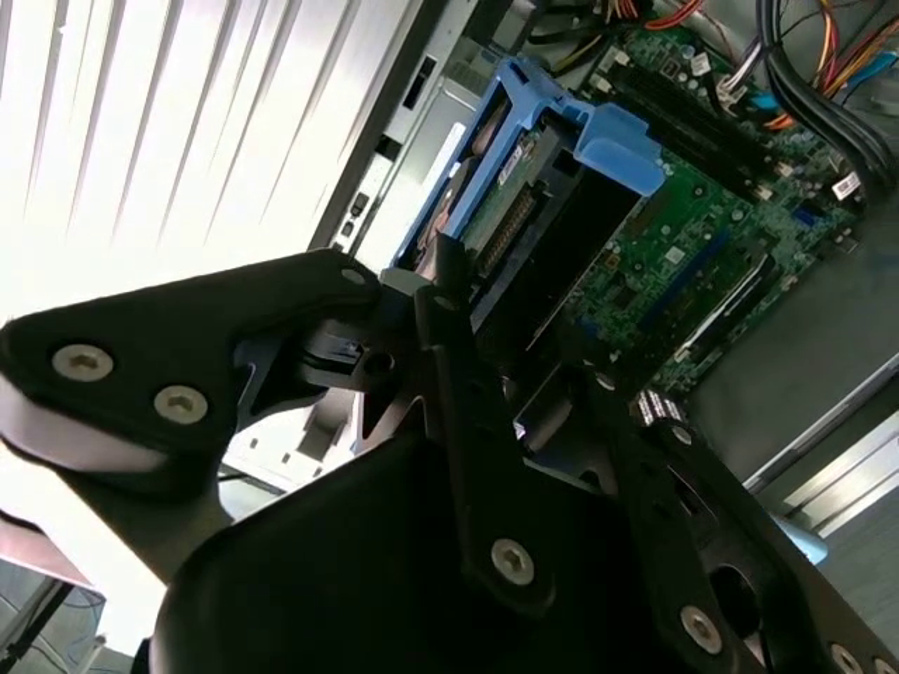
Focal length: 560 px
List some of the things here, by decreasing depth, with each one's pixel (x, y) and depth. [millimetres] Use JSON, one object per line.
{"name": "green circuit board", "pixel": [697, 263], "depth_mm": 455}
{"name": "black RAM slot", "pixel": [724, 170], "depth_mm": 421}
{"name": "black RAM slot", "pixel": [666, 96], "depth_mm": 399}
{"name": "black cable bundle", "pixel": [865, 150], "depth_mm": 345}

